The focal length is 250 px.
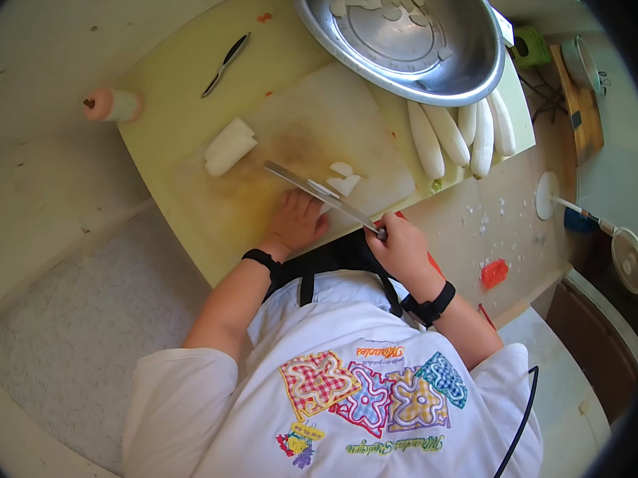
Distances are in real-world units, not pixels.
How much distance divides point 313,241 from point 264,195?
129mm

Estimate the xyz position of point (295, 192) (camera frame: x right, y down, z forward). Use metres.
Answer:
(-0.041, -0.081, 0.426)

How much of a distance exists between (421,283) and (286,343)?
22.6 centimetres

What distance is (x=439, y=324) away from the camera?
13.58 inches

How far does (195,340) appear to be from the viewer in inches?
10.45

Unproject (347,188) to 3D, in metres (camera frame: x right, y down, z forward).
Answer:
(0.056, -0.097, 0.467)

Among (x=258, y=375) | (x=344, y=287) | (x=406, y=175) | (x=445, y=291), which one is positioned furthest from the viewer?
(x=406, y=175)

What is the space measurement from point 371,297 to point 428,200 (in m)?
1.09

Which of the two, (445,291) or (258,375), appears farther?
(445,291)

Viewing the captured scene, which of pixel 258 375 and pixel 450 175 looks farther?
pixel 450 175

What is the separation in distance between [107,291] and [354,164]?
2.439 feet

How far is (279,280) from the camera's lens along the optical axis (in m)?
0.52

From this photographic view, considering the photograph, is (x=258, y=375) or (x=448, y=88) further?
(x=448, y=88)

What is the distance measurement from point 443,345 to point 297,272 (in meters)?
0.33

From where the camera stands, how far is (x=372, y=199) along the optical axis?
1.576 ft

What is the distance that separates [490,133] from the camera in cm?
41.3

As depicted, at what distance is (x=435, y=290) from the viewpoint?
0.35 meters

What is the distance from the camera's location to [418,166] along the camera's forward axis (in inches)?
18.36

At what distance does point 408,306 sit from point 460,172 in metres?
0.33

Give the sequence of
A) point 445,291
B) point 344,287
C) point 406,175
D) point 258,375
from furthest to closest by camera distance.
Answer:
point 406,175
point 344,287
point 445,291
point 258,375

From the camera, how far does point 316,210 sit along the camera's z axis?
1.404 feet

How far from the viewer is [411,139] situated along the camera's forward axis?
0.44m

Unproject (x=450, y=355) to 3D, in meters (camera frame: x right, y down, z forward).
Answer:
(0.179, 0.153, 0.264)
